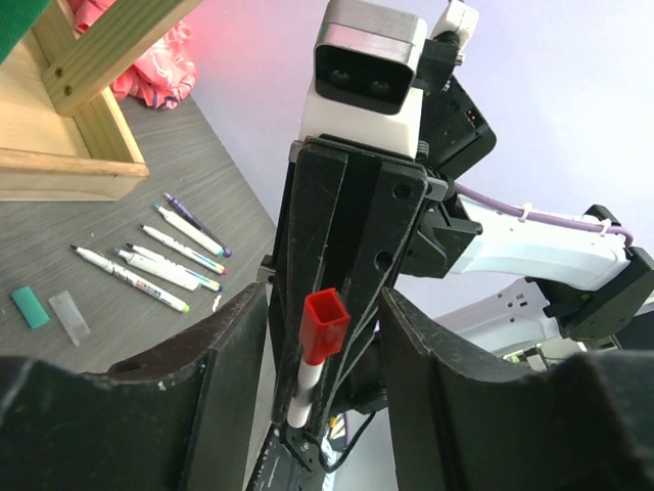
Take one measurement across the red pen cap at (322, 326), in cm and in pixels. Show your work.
Physical size ≈ 1.5 cm
Endpoints: (302, 323), (346, 331)
Apparent size = √((346 − 302)² + (331 − 323)²) = 45 px
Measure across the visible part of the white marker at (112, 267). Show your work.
Physical size ≈ 13.3 cm
Endpoints: (71, 245), (188, 310)
Apparent size = √((188 − 71)² + (310 − 245)²) = 134 px
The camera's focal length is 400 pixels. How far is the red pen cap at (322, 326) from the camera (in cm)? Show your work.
Depth = focal length × physical size / apparent size = 400 × 1.5 / 45 = 13.3 cm
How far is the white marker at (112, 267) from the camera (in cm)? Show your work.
Depth = focal length × physical size / apparent size = 400 × 13.3 / 134 = 39.7 cm
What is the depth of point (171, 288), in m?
0.439
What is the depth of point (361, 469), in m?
0.614
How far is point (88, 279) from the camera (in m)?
0.353
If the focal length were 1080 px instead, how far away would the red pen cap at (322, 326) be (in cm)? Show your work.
Depth = focal length × physical size / apparent size = 1080 × 1.5 / 45 = 36.0 cm
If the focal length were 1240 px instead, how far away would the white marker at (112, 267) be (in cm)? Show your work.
Depth = focal length × physical size / apparent size = 1240 × 13.3 / 134 = 123.1 cm
